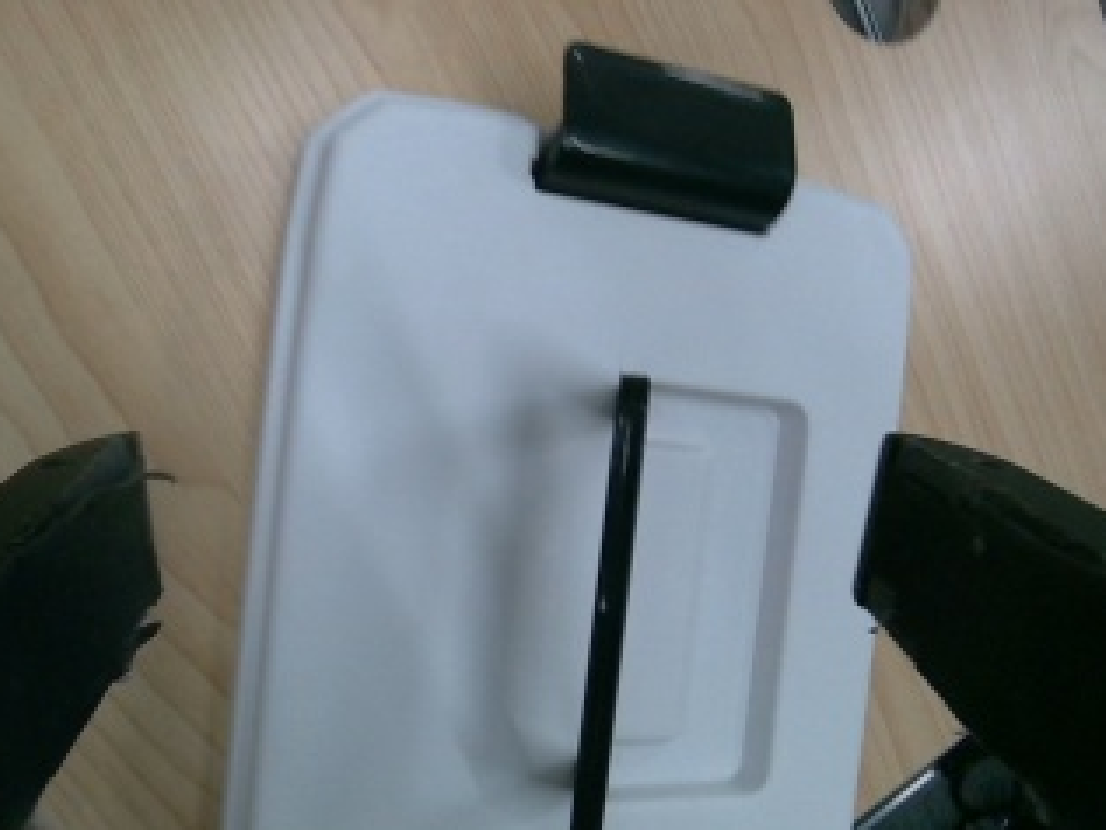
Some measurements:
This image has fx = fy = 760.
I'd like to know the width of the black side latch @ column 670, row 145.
Around 35 millimeters, I'd say.
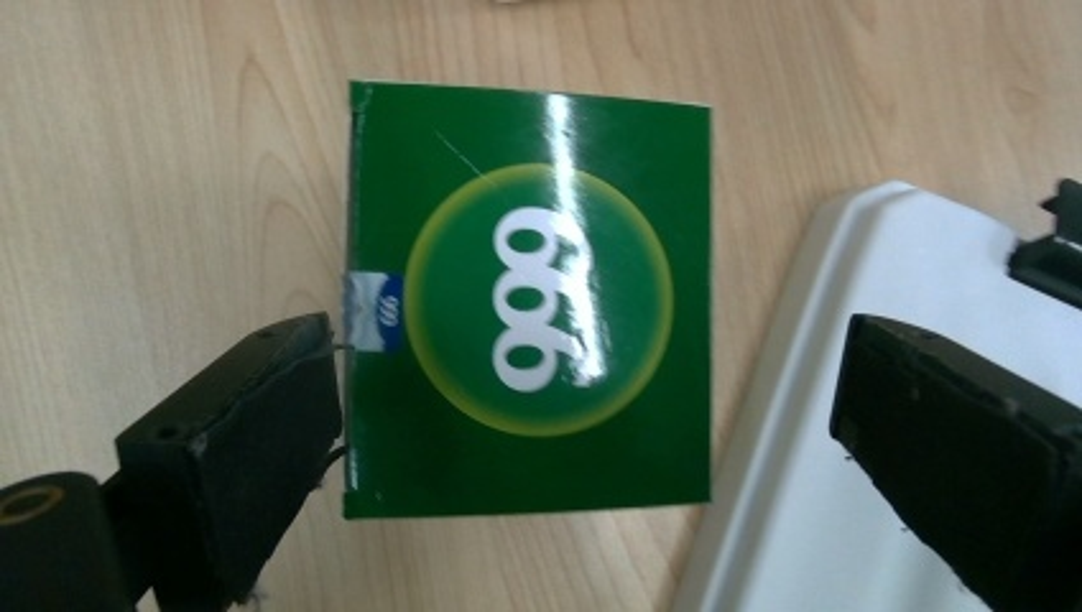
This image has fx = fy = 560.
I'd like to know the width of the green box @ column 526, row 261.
Around 72 millimeters, I'd say.
